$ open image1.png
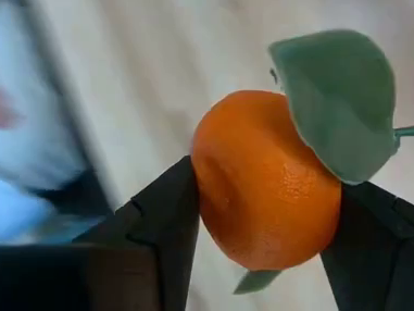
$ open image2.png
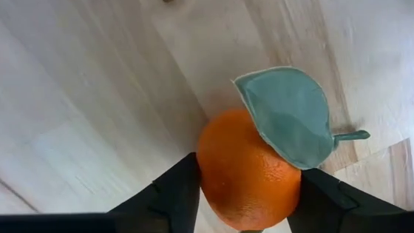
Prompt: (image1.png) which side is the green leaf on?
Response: Right

